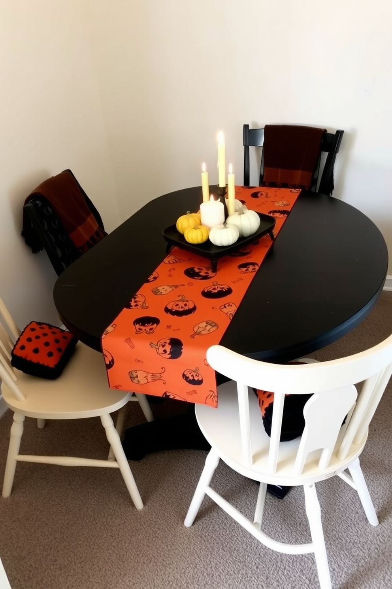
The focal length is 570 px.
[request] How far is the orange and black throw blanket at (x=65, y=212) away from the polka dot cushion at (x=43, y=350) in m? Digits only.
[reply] 0.79
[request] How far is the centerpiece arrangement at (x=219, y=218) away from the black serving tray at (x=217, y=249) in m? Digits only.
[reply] 0.14
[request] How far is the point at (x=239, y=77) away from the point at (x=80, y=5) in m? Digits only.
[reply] 0.90
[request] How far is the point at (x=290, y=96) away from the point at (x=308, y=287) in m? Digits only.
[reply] 1.40
